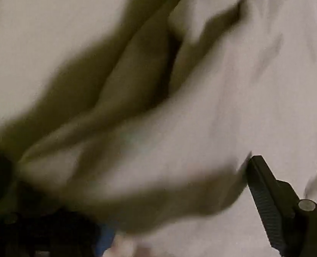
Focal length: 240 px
> Is the surface at (x=58, y=121) at less than 10 centimetres from the camera? Yes or no?
Yes
> distance camera the surface at (x=114, y=35)
(in cm) Don't use digits.
Eight centimetres
> How far away does the surface at (x=126, y=112) sit from the point where this was shot? (in cm) Don't use digits.
Eight centimetres
> Distance of the surface at (x=83, y=65) from the lens? (in cm) Don't use digits.
Eight centimetres
> Tell me how far into the scene the surface at (x=50, y=19) sits, measured from the camera. (in cm) Don't use digits.
Six centimetres
> From the camera, how far is the surface at (x=90, y=13)? (in cm) Don't use digits.
Seven centimetres
> What distance separates the surface at (x=74, y=79) from the camera? (in cm) Don't use digits.
Eight centimetres
> how far the surface at (x=83, y=65) from the surface at (x=126, y=112)
(in cm) Don't use digits.
Two centimetres
